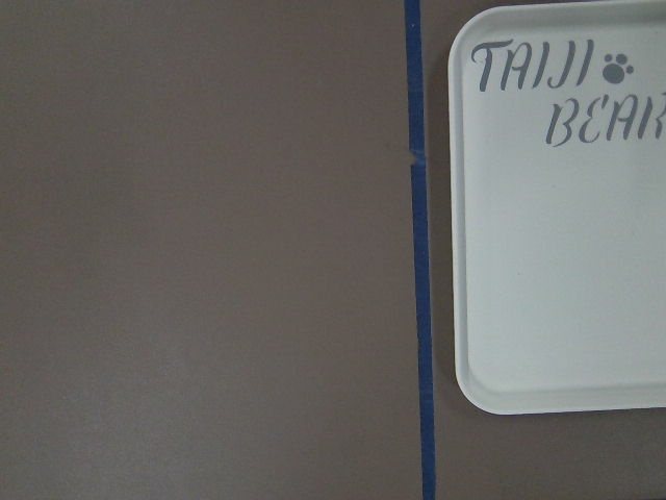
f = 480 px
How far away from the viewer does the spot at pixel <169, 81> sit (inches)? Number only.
12.6
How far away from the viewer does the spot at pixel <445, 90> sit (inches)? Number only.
12.4
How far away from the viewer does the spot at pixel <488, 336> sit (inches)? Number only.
13.2
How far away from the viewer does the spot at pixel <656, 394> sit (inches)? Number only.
13.2
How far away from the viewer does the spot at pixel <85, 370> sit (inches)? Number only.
13.8
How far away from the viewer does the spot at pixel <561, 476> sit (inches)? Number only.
13.8
